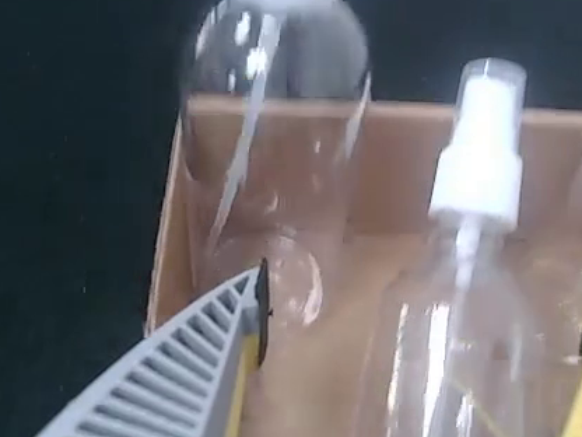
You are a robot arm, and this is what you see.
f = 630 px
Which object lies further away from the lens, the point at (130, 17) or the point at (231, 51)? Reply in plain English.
Of the point at (130, 17) and the point at (231, 51), the more distant from the viewpoint is the point at (130, 17).
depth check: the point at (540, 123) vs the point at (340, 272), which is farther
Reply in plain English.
Between the point at (340, 272) and the point at (540, 123), the one that lies farther from the camera is the point at (340, 272).
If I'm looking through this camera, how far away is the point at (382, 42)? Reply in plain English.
The camera depth at the point at (382, 42) is 11.9 in.
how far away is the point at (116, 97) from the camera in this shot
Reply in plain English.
From the lens, the point at (116, 97) is about 10.1 in away.
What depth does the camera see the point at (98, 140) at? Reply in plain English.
The point at (98, 140) lies at roughly 9.5 in from the camera.
